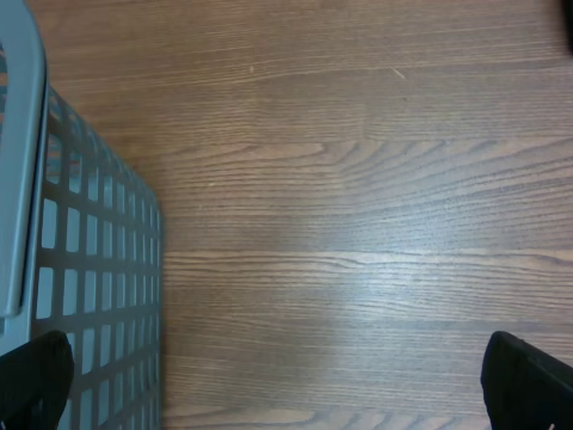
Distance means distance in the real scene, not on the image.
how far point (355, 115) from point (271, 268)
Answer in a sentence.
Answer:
The vector from point (355, 115) to point (271, 268) has a length of 198 millimetres.
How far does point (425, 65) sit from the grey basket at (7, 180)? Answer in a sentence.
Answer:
The direct distance between the grey basket at (7, 180) and point (425, 65) works out to 436 millimetres.
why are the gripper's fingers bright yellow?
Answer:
they aren't yellow, they're black.
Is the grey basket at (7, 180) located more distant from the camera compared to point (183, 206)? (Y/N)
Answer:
N
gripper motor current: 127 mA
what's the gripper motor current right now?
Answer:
the gripper motor current is 127 mA.
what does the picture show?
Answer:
it shows a brown wood-grain surface with part of a blue-grey slotted plastic basket on the left, and dark gripper fingers poking in at the bottom corners.
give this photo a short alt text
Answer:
plastic basket on a wood-grain surface
